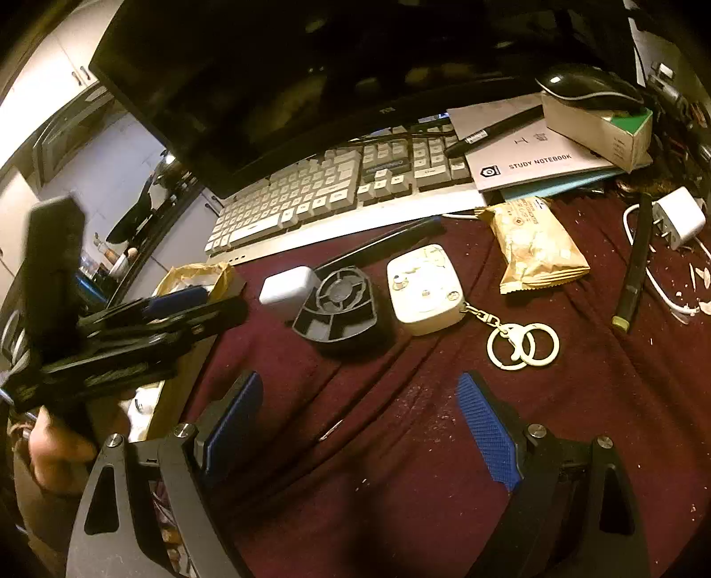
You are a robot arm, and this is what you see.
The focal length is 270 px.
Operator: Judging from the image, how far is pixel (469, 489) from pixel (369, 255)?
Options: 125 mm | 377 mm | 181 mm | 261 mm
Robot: 181 mm
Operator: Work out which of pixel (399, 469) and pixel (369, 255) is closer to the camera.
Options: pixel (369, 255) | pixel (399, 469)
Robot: pixel (399, 469)
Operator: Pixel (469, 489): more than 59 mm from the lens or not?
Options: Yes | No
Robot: Yes
